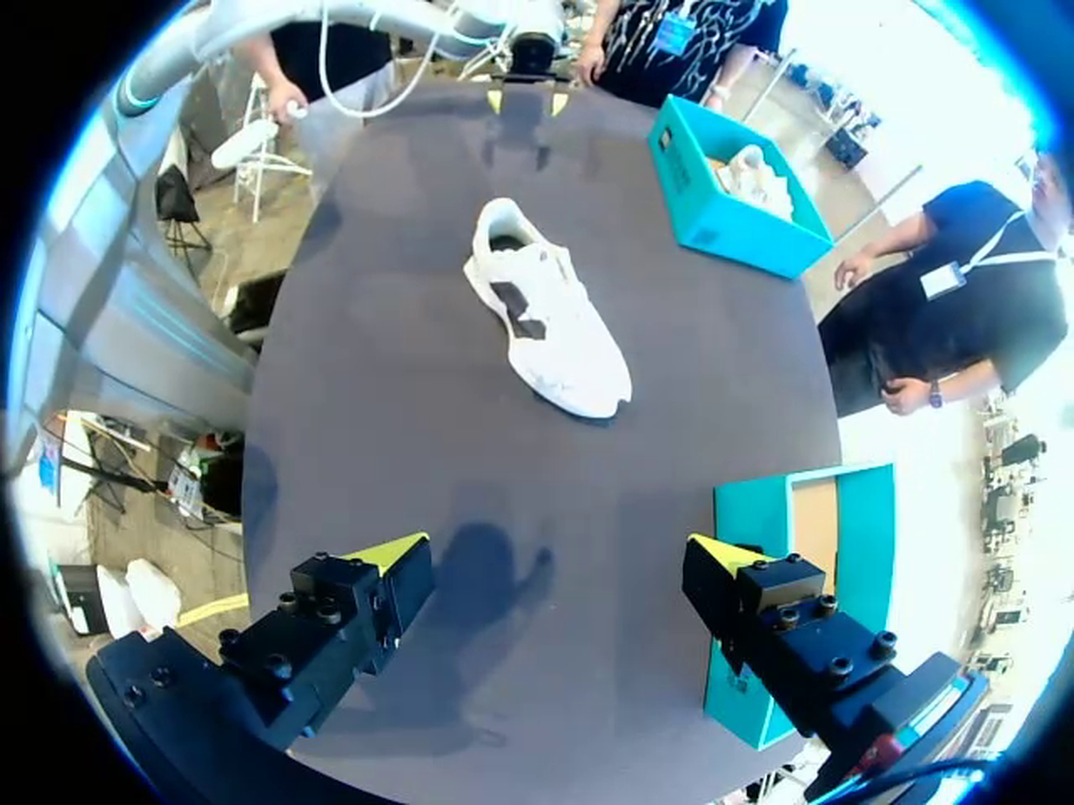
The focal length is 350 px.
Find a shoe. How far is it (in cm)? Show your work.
Position in the image: (564, 353)
Edges: (507, 332), (584, 291)
Apparent size = sqrt((584 - 507)**2 + (332 - 291)**2) = 87 px
Actual size ~ 10.6 cm
Distance from the camera = focal length * actual size / apparent size = 350 * 10.6 / 87 = 42.6 cm
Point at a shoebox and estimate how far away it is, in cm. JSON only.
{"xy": [692, 138], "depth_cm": 45.1}
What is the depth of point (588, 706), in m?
0.342
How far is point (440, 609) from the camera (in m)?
0.346
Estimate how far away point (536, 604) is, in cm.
36.9
